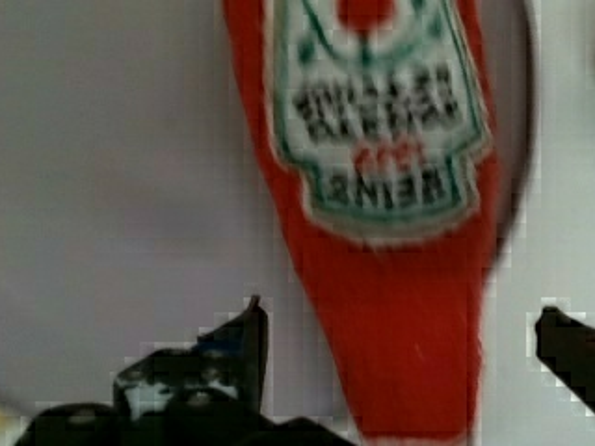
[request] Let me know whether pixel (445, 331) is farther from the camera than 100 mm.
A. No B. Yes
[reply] B.
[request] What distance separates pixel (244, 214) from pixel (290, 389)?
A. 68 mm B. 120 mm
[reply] A.
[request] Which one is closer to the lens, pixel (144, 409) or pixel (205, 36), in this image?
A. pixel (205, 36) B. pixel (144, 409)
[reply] B.
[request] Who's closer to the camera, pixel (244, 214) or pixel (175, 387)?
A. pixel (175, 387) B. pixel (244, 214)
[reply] A.
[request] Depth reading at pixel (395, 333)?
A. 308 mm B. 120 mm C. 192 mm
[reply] C.
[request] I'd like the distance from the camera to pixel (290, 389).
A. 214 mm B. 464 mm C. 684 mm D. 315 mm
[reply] A.
